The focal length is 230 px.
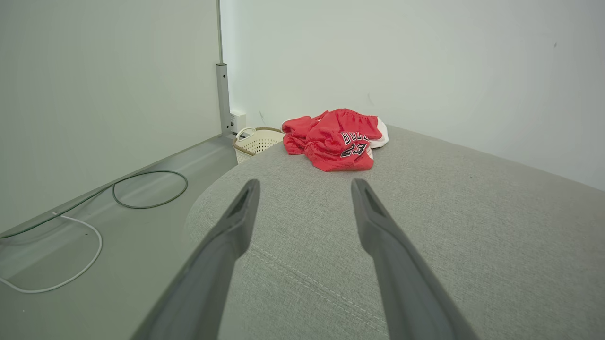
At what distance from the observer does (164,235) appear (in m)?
0.60

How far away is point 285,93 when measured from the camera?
0.88 metres

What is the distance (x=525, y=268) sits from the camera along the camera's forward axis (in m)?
0.22

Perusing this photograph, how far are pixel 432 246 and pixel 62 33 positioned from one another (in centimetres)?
80.4

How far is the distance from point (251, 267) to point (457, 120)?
65.1 cm

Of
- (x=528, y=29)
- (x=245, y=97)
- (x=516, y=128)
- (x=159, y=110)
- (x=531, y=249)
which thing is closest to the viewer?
(x=531, y=249)

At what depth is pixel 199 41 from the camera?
780 millimetres

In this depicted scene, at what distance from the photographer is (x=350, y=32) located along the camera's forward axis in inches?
26.88

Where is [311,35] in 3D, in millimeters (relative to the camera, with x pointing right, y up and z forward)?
(35, 421, 746)

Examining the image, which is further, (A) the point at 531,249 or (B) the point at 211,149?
(B) the point at 211,149

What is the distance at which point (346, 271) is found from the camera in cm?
22.8

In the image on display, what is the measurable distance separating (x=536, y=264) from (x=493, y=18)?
0.57 metres

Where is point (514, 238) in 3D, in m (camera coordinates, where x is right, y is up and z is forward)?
(0.238, -0.083, 0.245)

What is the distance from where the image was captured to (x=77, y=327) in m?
0.40

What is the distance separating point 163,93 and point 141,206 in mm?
357

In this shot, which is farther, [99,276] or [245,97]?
[245,97]

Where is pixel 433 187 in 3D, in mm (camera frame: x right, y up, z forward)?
(184, -32, 317)

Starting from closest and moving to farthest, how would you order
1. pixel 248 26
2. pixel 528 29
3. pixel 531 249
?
pixel 531 249 → pixel 528 29 → pixel 248 26

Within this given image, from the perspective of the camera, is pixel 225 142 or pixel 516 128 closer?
pixel 516 128

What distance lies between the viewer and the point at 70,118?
1.746 feet

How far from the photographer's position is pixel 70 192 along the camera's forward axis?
0.57 meters

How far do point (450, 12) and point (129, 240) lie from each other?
99.1 centimetres

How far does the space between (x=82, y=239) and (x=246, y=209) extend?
2.441 ft
